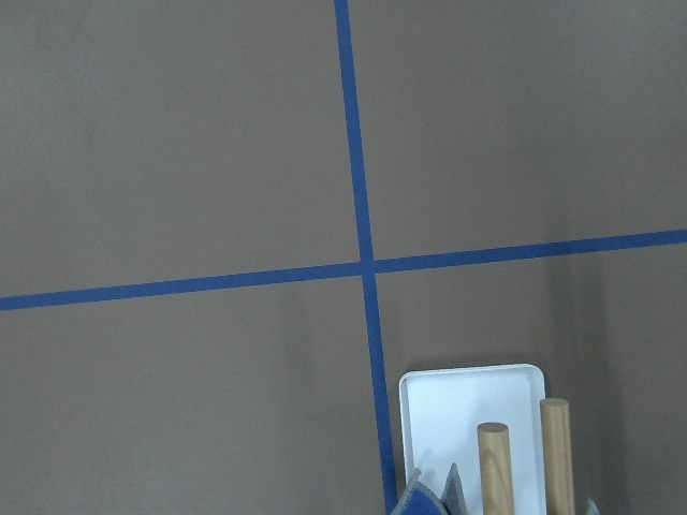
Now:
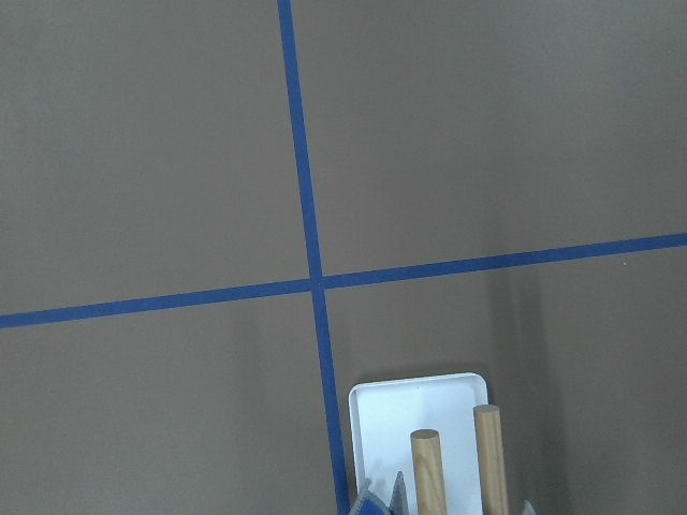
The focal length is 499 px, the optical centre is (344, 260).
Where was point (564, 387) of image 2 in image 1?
[626, 382]
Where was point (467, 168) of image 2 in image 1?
[528, 149]
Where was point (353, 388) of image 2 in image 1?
[404, 376]
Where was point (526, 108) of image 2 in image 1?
[594, 86]
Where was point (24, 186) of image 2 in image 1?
[73, 163]
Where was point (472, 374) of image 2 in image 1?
[529, 366]
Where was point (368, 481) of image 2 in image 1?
[418, 471]
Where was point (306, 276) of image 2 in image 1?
[357, 259]
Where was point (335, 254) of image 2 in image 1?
[387, 238]
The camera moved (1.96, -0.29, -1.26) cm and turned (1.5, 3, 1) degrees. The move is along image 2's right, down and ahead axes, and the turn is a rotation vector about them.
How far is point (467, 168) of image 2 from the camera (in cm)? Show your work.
Same point in image 1: (528, 149)
Lens distortion: small
Corrected for the turn = (528, 149) rotated by (-1.5, -3, -1) degrees = (496, 162)
Shift in x = 496 - 467 = 29 px
Pixels from centre = 496 - 344 = 152 px
Depth = (focal length · move right - pixels from centre · move ahead) / shift = (499 · 1.96 - 152 · (-1.26)) / 29 = (978.04 - (-191.52)) / 29 = 1169.56 / 29 = 40.3 cm
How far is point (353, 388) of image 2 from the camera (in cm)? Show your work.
Same point in image 1: (404, 376)
Lens distortion: small
Corrected for the turn = (404, 376) rotated by (-1.5, -3, -1) degrees = (380, 388)
Shift in x = 380 - 353 = 27 px
Pixels from centre = 380 - 344 = 36 px
Depth = (focal length · move right - pixels from centre · move ahead) / shift = (499 · 1.96 - 36 · (-1.26)) / 27 = (978.04 - (-45.36)) / 27 = 1023.4 / 27 = 37.9 cm
